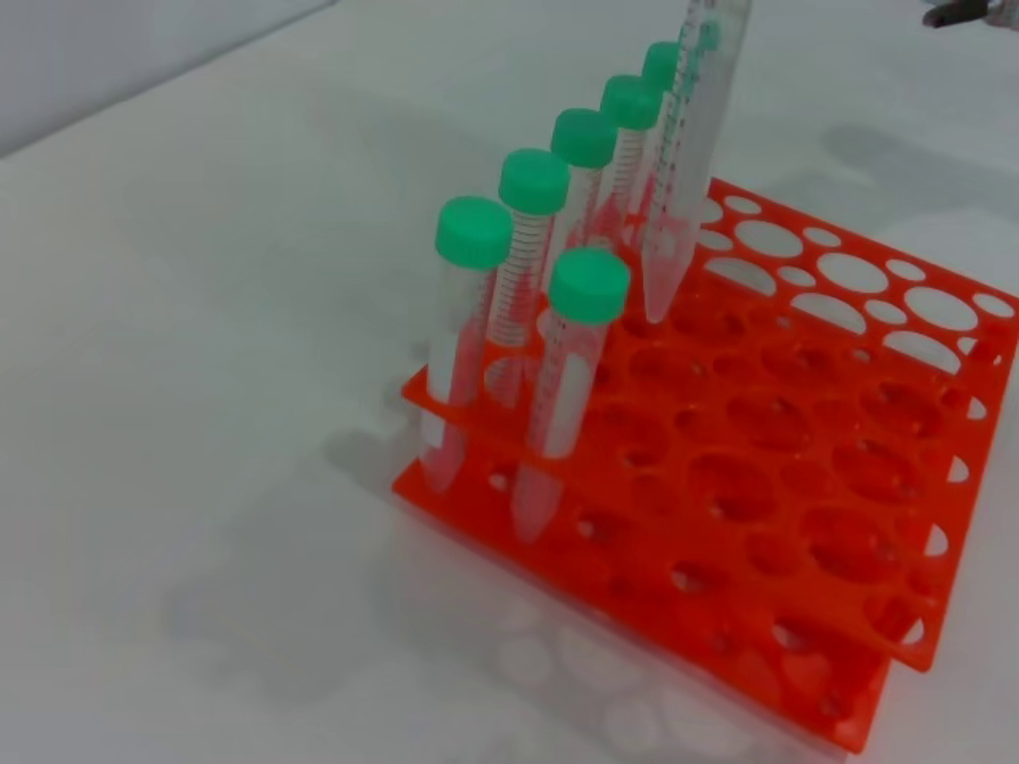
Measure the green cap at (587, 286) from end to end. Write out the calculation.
Real size ≈ 2.0 cm
Edge pixels: (550, 286), (628, 286)
Apparent size = 628 - 550 = 78 px
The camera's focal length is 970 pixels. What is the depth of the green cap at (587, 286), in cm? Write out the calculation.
Distance = focal length × real size / apparent size = 970 × 2.0 / 78 = 24.9 cm
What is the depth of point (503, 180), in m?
0.29
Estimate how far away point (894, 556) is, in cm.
29.1
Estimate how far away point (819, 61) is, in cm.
69.2
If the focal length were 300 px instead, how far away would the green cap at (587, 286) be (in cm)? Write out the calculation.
Distance = focal length × real size / apparent size = 300 × 2.0 / 78 = 7.7 cm
